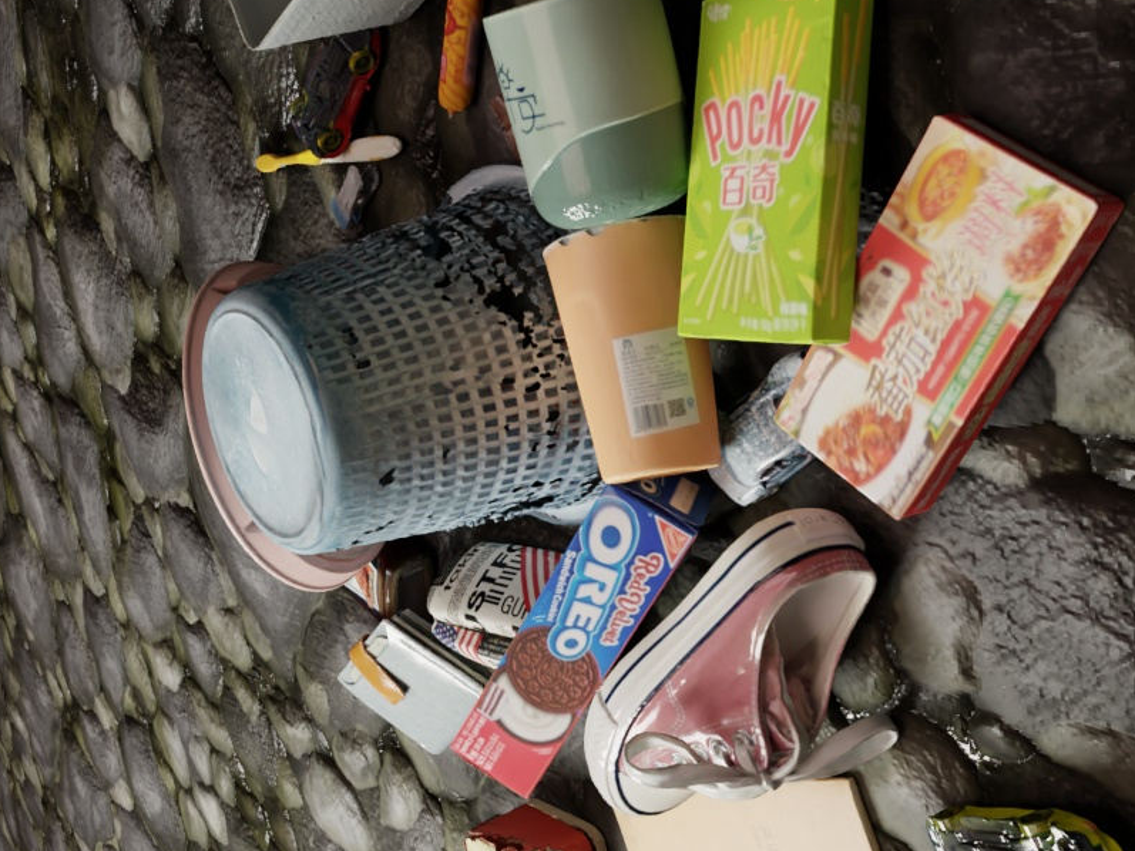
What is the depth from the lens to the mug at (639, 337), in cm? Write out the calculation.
Edges: (613, 223), (665, 476)
True size across the view ≈ 12.9 cm
Apparent size = √((665 − 613)² + (476 − 223)²) = 258 px
Focal length ≈ 1310 px
Distance from the camera = focal length × true size ÷ apparent size = 1310 × 12.9 ÷ 258 = 65.5 cm
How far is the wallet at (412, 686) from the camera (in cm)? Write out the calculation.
Edges: (352, 647), (463, 724)
True size across the view ≈ 10.0 cm
Apparent size = √((463 − 352)² + (724 − 647)²) = 135 px
Distance from the camera = focal length × true size ÷ apparent size = 1310 × 10.0 ÷ 135 = 97.0 cm
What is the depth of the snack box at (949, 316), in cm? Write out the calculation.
Edges: (1031, 155), (849, 485)
True size across the view ≈ 15.5 cm
Apparent size = √((1031 − 849)² + (485 − 155)²) = 377 px
Distance from the camera = focal length × true size ÷ apparent size = 1310 × 15.5 ÷ 377 = 53.9 cm
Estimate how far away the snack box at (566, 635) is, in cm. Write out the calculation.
Edges: (679, 476), (486, 775)
True size across the view ≈ 19.9 cm
Apparent size = √((679 − 486)² + (775 − 476)²) = 356 px
Distance from the camera = focal length × true size ÷ apparent size = 1310 × 19.9 ÷ 356 = 73.2 cm
